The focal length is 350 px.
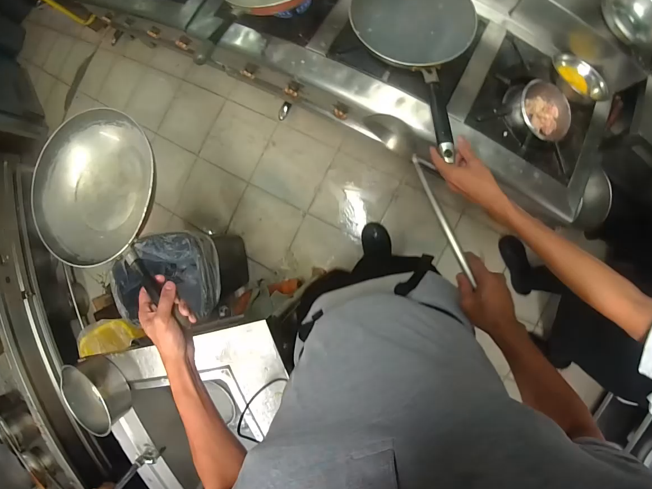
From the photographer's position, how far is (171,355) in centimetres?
45.1

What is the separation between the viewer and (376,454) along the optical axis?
208 millimetres

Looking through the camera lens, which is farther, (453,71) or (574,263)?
(453,71)

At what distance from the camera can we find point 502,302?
475 mm

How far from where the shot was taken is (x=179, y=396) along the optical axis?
44.6cm

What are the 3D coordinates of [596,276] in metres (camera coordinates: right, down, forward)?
(0.371, 0.052, 0.371)

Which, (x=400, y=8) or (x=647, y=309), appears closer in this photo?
(x=647, y=309)

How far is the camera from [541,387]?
0.38 m

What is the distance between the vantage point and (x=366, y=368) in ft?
1.06

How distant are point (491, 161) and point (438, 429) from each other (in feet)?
2.13

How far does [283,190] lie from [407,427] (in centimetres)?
135.1

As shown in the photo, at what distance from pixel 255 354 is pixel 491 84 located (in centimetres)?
79.5

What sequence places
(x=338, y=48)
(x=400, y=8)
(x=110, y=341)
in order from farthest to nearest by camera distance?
(x=110, y=341)
(x=338, y=48)
(x=400, y=8)

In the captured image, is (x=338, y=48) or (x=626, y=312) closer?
(x=626, y=312)

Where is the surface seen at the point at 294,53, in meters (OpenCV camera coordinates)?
(-0.088, -0.444, 0.723)

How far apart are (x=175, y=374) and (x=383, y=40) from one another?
73.9 cm

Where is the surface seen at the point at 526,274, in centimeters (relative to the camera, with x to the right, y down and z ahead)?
(86.4, 14.4, 131.6)

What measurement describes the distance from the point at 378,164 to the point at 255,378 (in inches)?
41.57

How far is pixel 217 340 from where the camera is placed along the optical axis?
2.282 feet

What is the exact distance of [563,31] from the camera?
631mm

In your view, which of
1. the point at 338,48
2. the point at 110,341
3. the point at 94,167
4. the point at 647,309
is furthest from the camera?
the point at 110,341

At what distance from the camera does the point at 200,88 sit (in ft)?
5.14

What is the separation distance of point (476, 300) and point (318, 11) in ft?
2.40
